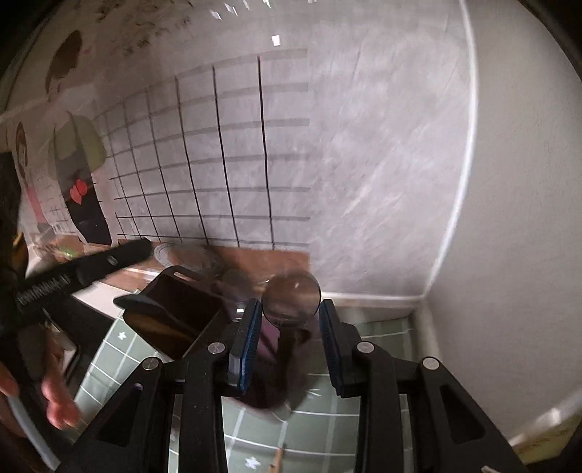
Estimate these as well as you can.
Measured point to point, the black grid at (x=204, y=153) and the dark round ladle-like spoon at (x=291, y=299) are 0.162 m apart.
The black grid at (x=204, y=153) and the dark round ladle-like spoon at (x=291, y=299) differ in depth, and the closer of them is the dark round ladle-like spoon.
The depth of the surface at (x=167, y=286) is 0.221 m.
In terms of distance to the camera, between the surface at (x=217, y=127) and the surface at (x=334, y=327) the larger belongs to the surface at (x=217, y=127).
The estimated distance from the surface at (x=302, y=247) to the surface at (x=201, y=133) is 0.156 m.
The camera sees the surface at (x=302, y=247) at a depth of 0.237 m.
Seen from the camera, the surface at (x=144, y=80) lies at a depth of 0.147 m.
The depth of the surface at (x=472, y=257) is 0.145 m.
